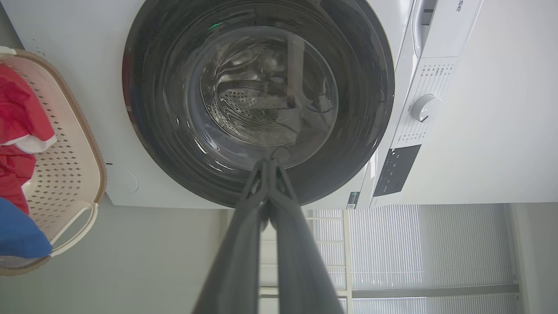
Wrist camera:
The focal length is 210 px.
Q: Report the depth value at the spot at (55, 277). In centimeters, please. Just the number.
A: 46.3
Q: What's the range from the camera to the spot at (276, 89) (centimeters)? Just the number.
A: 45.5
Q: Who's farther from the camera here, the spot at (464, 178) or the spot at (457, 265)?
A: spot at (457, 265)
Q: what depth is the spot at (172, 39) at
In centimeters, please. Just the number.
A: 33.4
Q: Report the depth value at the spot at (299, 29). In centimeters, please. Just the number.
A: 34.8
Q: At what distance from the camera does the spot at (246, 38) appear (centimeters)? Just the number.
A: 38.1
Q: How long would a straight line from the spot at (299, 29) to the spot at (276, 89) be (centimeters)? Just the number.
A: 13.3
